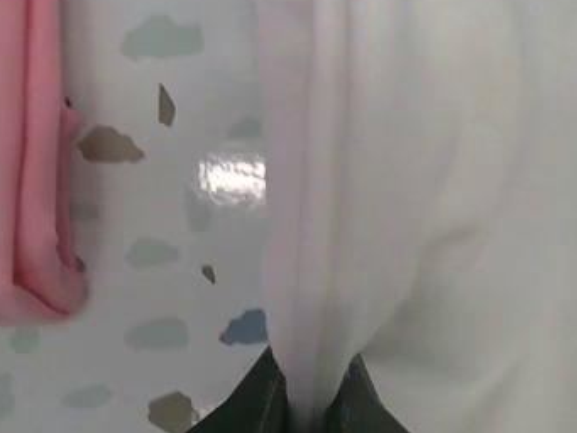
the depth at the spot at pixel (93,241)?
A) 217 mm
B) 455 mm
C) 955 mm
=> A) 217 mm
I'm trying to tell which is farther from the camera, the spot at pixel (175,29) or the spot at pixel (523,369).
A) the spot at pixel (523,369)
B) the spot at pixel (175,29)
=> B) the spot at pixel (175,29)
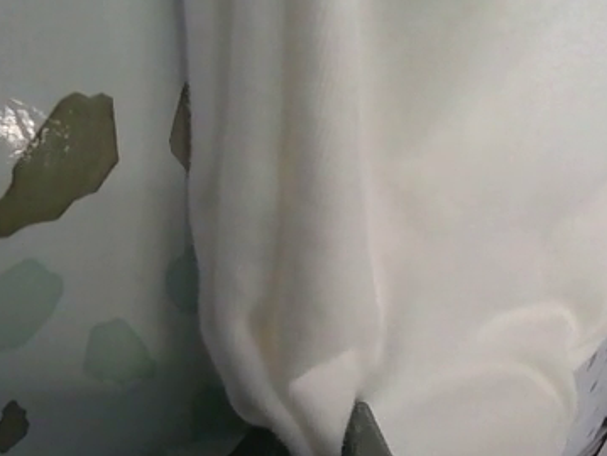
the depth at the spot at pixel (511,10)?
A) 124 mm
B) 232 mm
C) 435 mm
D) 66 mm
=> A) 124 mm
I'm trying to tell which is farther from the camera, the spot at pixel (85,303) or the spot at pixel (484,424).
A) the spot at pixel (484,424)
B) the spot at pixel (85,303)
=> A) the spot at pixel (484,424)
